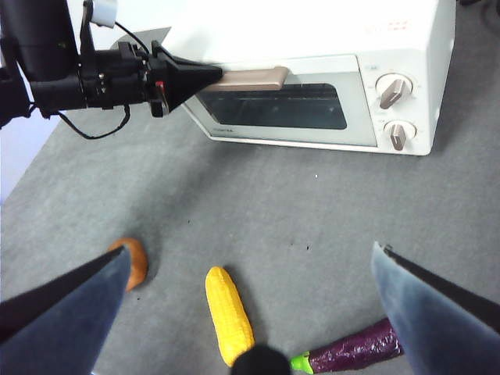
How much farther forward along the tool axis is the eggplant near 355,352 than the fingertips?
Still 17.5 centimeters.
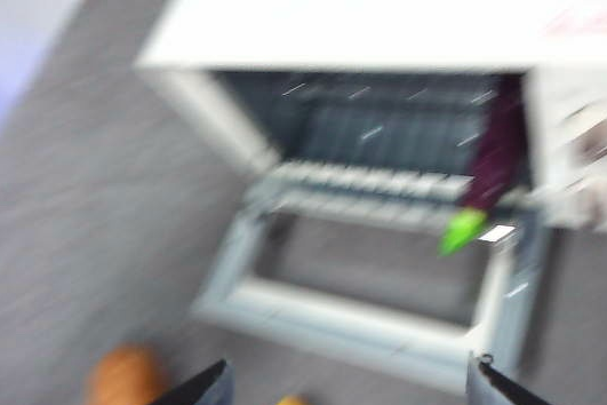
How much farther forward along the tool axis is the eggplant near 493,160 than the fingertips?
Still 25.4 centimeters.
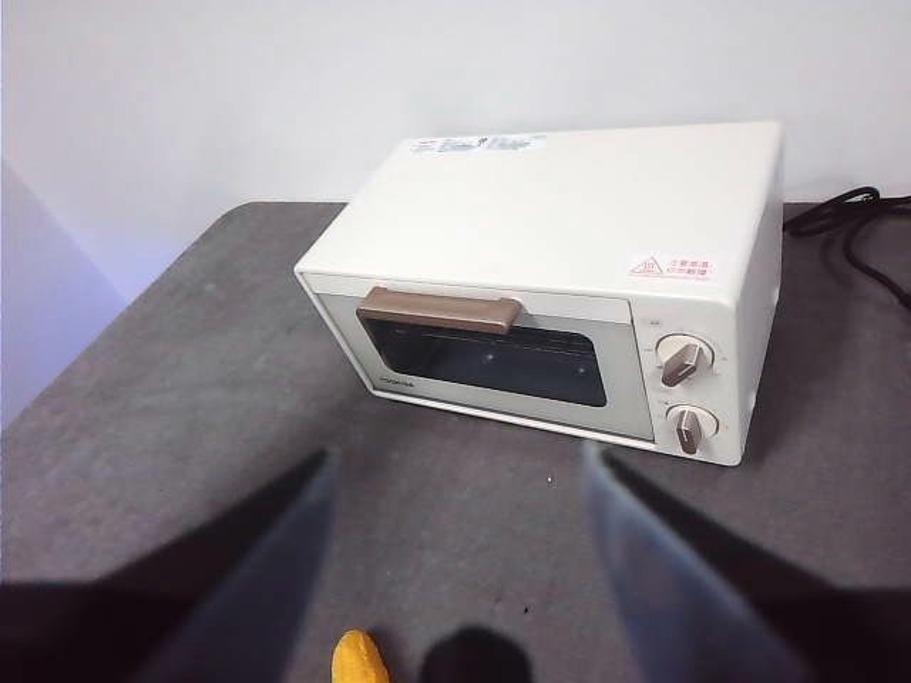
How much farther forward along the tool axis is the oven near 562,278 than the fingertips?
Still 31.2 centimeters.
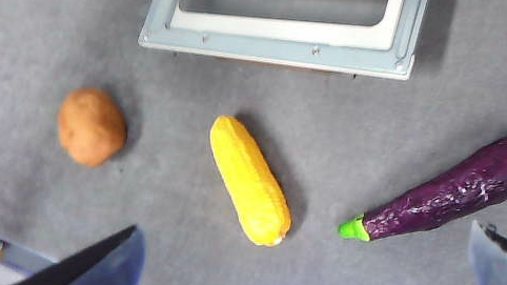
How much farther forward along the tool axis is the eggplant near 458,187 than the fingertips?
Still 20.5 centimeters.
